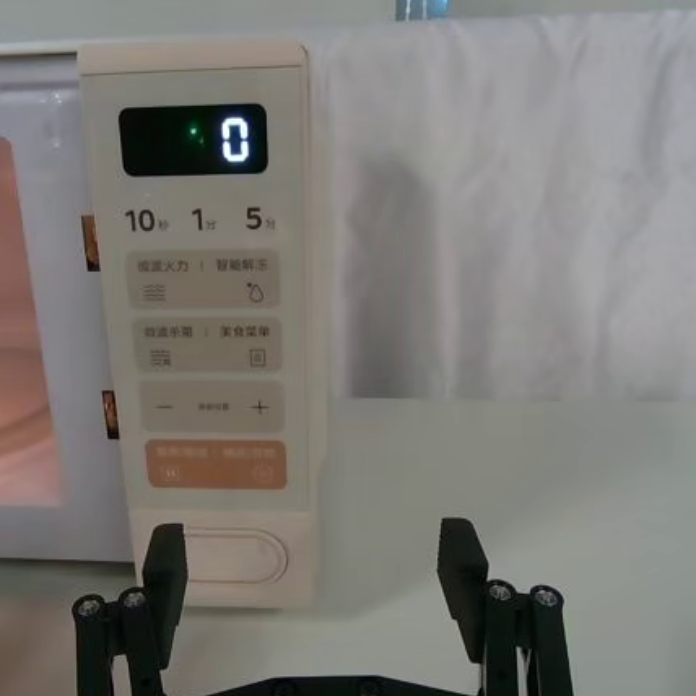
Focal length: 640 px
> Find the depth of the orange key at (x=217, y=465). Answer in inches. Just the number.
10.6
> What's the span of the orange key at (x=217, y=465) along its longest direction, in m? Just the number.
0.059
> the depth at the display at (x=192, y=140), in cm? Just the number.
22.9
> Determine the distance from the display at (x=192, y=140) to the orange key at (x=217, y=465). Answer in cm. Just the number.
13.1
